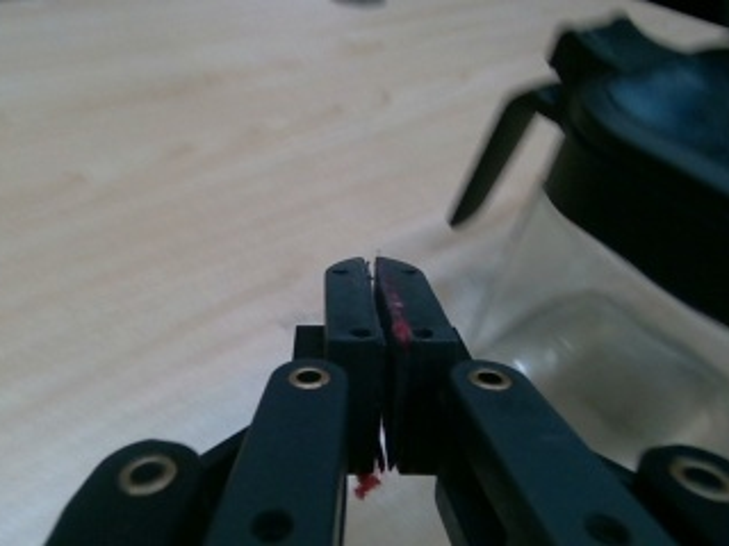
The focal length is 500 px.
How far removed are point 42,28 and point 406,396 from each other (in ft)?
1.13

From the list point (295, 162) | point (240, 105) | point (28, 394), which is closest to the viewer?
point (28, 394)

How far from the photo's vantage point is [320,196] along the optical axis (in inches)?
8.17

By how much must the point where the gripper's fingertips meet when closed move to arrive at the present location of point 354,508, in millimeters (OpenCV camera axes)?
(-2, 50, 8)

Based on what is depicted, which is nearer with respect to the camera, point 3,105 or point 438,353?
point 438,353

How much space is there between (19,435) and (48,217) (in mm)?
90

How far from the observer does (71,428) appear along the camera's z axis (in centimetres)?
12.4

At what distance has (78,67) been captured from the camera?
0.26 m

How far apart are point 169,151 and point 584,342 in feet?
0.61

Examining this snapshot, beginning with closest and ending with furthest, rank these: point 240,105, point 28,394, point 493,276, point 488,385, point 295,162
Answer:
1. point 488,385
2. point 28,394
3. point 493,276
4. point 295,162
5. point 240,105

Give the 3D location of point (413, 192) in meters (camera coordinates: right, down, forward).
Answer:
(0.021, -0.035, 0.217)

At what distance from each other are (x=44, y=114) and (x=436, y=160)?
19.0 cm

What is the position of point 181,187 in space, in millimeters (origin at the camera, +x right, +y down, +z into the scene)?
(-76, -36, 200)

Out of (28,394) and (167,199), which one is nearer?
(28,394)

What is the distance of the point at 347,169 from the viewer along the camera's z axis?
0.736ft

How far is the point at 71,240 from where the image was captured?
171 mm

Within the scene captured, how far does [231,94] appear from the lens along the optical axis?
0.26m

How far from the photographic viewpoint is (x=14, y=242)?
167 mm

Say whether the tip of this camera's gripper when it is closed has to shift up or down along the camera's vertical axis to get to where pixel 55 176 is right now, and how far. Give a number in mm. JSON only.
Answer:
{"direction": "up", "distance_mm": 48}

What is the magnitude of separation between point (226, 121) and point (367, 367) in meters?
0.20

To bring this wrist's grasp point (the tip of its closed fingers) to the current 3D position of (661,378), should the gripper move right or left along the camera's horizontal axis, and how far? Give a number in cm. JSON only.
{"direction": "right", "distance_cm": 9.4}

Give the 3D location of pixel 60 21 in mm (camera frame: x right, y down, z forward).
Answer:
(-197, -163, 302)

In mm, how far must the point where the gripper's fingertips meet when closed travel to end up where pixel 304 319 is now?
51

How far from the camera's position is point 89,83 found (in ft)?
0.82

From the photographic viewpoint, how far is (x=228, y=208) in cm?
19.4

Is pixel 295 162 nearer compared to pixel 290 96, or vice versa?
pixel 295 162
